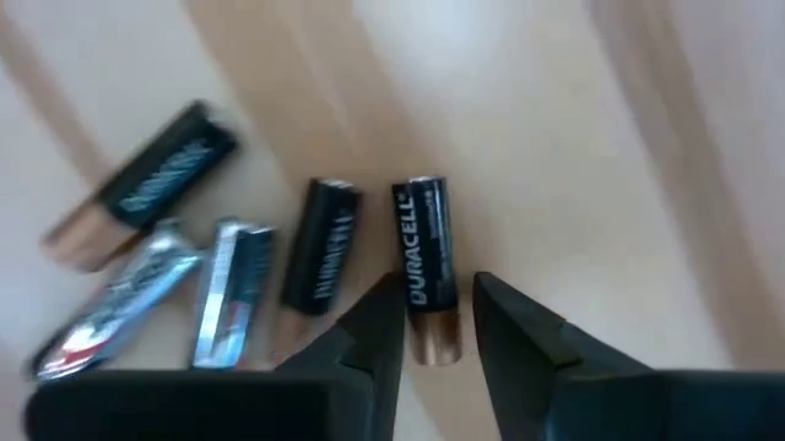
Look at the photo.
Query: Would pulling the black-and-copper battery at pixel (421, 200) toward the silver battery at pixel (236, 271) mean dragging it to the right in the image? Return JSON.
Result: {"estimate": "no"}
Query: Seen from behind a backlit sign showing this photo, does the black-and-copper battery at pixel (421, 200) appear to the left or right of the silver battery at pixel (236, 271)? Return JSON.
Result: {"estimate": "left"}
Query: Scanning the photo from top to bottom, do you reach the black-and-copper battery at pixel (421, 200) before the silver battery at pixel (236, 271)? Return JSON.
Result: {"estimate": "yes"}
